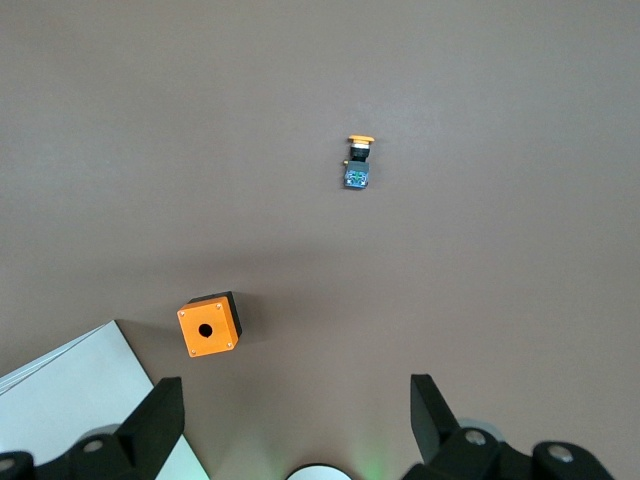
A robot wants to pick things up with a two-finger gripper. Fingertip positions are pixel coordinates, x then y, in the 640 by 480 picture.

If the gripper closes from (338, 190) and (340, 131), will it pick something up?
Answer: No

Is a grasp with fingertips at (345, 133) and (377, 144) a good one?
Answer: Yes

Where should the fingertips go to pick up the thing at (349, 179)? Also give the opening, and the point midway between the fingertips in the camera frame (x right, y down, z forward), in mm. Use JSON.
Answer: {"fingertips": [[340, 160], [374, 164]], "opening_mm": 52, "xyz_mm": [55, -123, 599]}

